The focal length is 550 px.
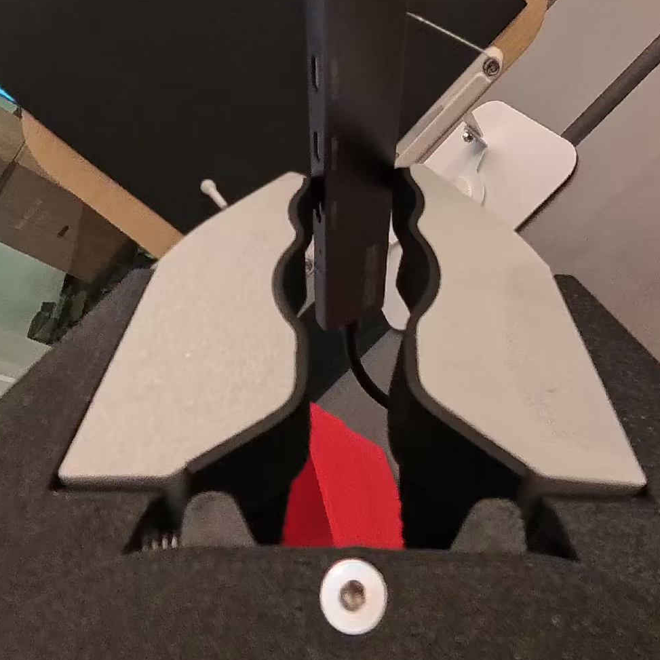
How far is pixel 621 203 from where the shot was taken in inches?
15.05

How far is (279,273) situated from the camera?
0.094 metres

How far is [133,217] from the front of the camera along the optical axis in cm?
40.2

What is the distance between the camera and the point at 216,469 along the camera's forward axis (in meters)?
0.070

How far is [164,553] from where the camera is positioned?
5.9 centimetres

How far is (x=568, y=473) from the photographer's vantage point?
68 millimetres

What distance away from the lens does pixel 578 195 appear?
413 mm

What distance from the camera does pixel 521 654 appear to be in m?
0.052

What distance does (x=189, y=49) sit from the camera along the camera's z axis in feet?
1.138
